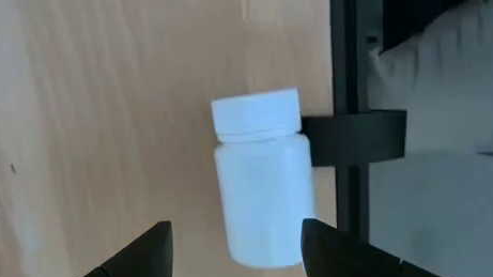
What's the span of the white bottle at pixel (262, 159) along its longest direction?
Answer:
around 0.070 meters
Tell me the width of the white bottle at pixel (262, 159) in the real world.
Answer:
around 0.038 meters
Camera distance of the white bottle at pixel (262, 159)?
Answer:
around 0.132 meters
